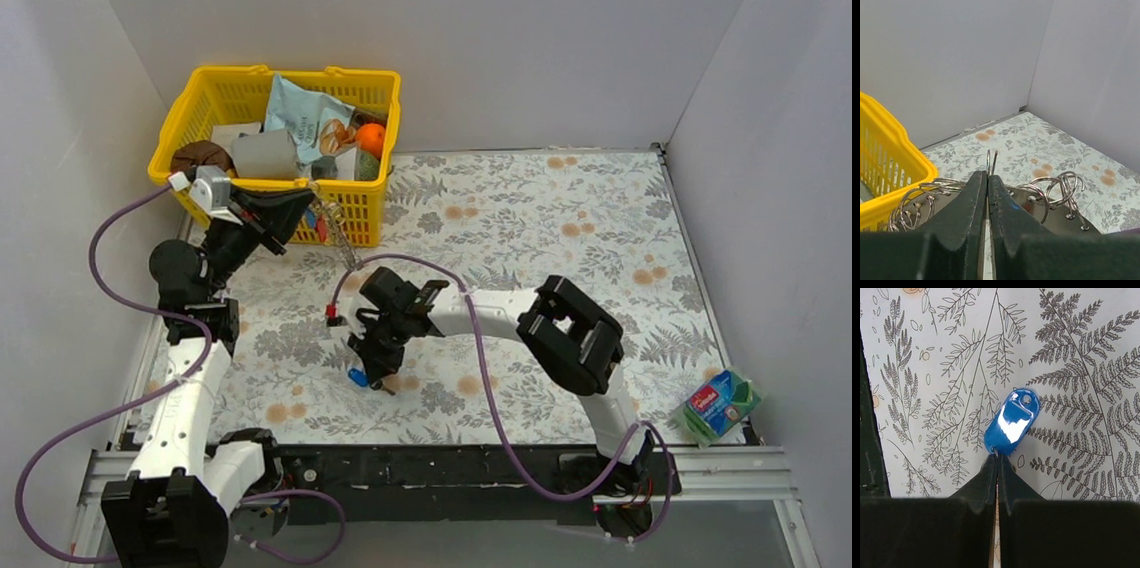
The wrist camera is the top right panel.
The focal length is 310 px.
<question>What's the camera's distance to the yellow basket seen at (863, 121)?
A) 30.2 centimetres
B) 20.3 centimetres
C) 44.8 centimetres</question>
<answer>C) 44.8 centimetres</answer>
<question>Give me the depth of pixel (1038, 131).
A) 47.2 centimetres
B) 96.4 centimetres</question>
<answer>B) 96.4 centimetres</answer>
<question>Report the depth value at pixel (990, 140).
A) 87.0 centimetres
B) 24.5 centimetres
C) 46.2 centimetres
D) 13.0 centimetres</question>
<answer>A) 87.0 centimetres</answer>
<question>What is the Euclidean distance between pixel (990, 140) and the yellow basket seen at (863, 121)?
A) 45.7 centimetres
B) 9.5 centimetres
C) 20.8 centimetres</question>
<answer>A) 45.7 centimetres</answer>
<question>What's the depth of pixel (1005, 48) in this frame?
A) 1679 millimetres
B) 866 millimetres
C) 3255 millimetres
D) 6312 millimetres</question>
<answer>B) 866 millimetres</answer>
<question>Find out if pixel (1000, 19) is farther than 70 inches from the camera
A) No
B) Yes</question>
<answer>A) No</answer>
